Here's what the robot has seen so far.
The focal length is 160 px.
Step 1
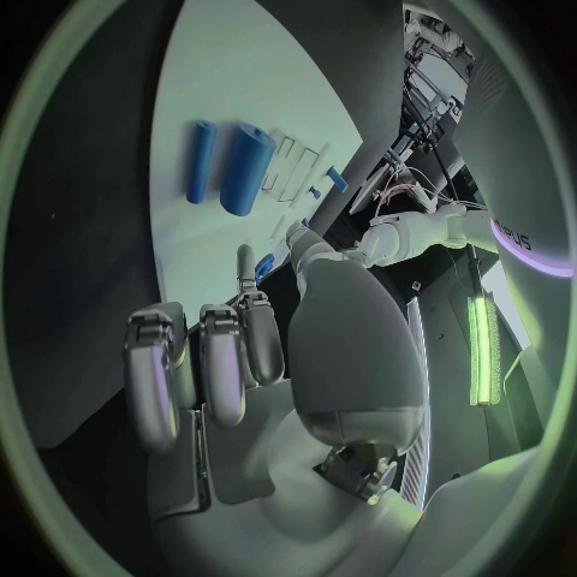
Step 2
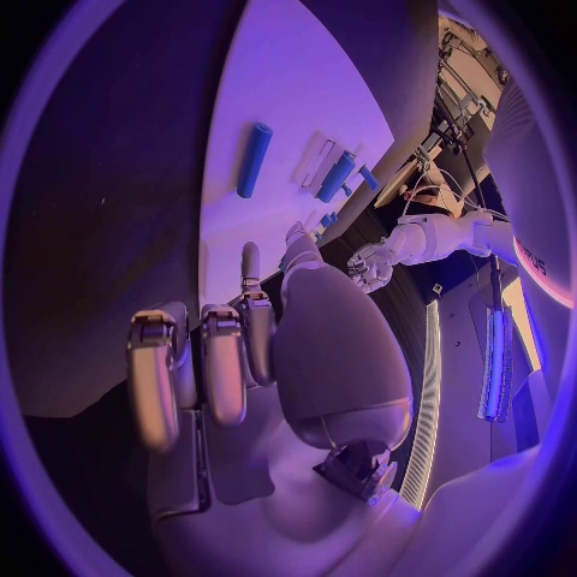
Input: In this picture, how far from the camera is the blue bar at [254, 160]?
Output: The range from the camera to the blue bar at [254, 160] is 10.0cm.
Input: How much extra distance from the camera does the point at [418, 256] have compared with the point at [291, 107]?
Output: The extra depth of the point at [418, 256] over the point at [291, 107] is 24.6cm.
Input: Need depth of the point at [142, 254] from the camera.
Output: The point at [142, 254] is at a depth of 10.6cm.
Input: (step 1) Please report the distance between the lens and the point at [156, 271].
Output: The range from the camera to the point at [156, 271] is 13.6cm.
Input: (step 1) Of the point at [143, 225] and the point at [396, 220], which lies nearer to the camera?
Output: The nearer to the camera, of the point at [143, 225] and the point at [396, 220], is the point at [143, 225].
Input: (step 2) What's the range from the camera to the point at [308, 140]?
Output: The distance between the lens and the point at [308, 140] is 13.4cm.
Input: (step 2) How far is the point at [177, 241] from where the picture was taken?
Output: The point at [177, 241] lies at roughly 12.9cm from the camera.
